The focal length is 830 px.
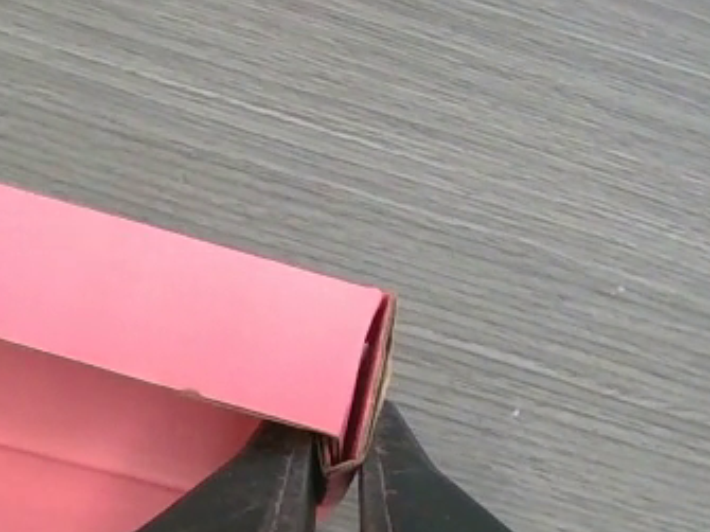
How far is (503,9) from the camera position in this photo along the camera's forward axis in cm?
26.7

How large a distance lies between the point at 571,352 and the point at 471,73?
9.2 centimetres

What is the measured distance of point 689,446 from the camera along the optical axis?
0.663ft

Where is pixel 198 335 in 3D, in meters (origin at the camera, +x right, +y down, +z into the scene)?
(-0.020, 0.009, 0.107)

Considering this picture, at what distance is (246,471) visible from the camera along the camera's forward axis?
0.103 metres

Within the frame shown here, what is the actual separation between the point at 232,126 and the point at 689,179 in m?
0.133

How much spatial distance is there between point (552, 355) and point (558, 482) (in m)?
0.033

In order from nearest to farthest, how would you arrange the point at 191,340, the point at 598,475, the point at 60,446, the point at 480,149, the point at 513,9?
the point at 191,340 < the point at 60,446 < the point at 598,475 < the point at 480,149 < the point at 513,9

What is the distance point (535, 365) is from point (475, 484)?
3.5cm

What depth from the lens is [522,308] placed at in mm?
214

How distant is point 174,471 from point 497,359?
0.082 meters

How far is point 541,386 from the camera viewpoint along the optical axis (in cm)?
20.3

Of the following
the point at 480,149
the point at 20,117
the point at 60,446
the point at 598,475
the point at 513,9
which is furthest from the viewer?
the point at 513,9

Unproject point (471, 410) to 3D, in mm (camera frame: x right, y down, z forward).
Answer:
(28, 35, 198)

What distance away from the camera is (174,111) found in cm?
22.7

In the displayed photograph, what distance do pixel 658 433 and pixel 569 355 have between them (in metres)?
0.029

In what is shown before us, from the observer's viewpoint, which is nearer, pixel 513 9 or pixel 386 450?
pixel 386 450

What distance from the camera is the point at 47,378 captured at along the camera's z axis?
17.9cm

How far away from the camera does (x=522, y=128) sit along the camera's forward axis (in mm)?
244

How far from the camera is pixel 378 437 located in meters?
0.118

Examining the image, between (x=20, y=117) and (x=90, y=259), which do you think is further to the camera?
(x=20, y=117)

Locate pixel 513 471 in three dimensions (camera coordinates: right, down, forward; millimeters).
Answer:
(37, 48, 191)

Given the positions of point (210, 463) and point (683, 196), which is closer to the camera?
point (210, 463)
